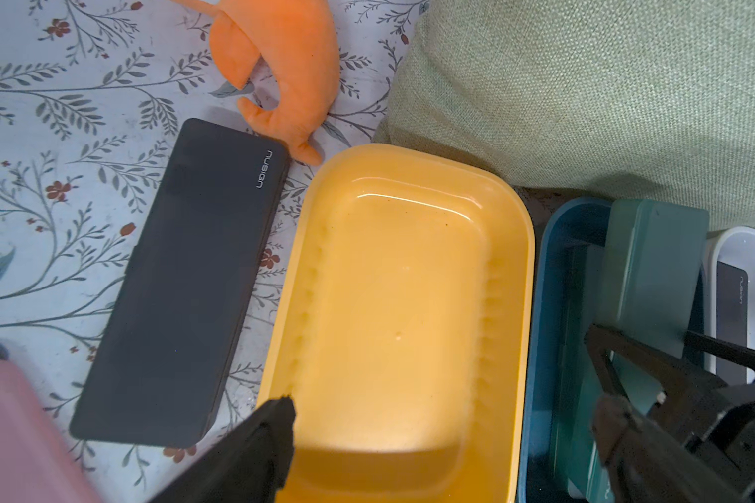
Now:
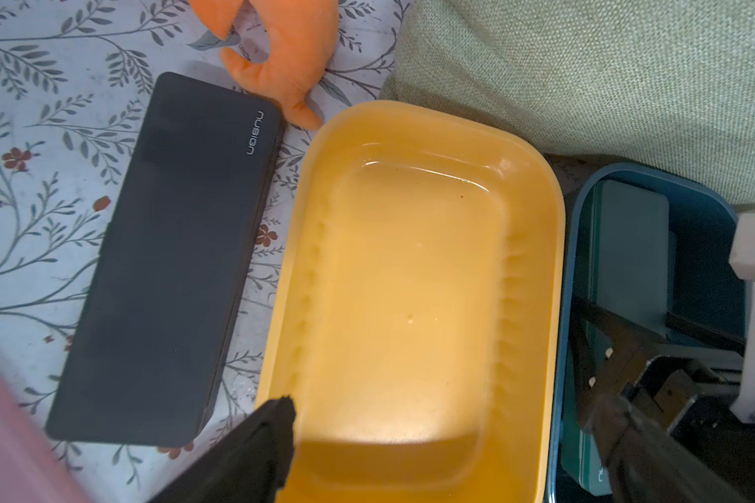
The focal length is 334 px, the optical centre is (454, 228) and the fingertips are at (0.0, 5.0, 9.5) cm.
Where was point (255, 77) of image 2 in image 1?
[266, 122]
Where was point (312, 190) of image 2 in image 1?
[312, 218]
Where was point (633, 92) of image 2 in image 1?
[586, 139]
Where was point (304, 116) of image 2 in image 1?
[308, 154]
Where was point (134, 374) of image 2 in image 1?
[149, 381]
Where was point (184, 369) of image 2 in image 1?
[192, 377]
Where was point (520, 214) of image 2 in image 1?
[498, 241]
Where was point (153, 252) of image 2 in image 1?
[171, 272]
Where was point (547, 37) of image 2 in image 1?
[512, 95]
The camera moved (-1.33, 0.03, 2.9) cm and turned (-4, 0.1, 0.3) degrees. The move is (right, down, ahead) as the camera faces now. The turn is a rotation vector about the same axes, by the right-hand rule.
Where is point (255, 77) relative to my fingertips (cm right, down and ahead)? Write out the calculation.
In image 1: (266, 122)
Lens distortion: small, but non-square pixels can throw off triangulation
Depth ≈ 21.6 cm
Right of the camera ≈ -12.8 cm
Down from the camera ≈ -9.1 cm
Offset = (right, down, depth) − fingertips = (-12.8, -9.1, 21.6) − (0.0, 5.0, 9.5) = (-12.8, -14.1, 12.1) cm
Would closing now pinch that exact spot? no
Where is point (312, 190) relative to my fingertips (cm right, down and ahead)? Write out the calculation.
In image 1: (312, 218)
Lens distortion: small
Without the rotation = (312, 218) rotated by (4, -0.1, -0.3) degrees = (311, 195)
Disparity in y = 195 − 190 = 5 px, too small to triangulate
Depth ≈ 19.3 cm
Right of the camera ≈ -8.2 cm
Down from the camera ≈ -2.0 cm
Offset = (right, down, depth) − fingertips = (-8.2, -2.0, 19.3) − (0.0, 5.0, 9.5) = (-8.2, -7.0, 9.8) cm
Would closing now pinch that exact spot? no
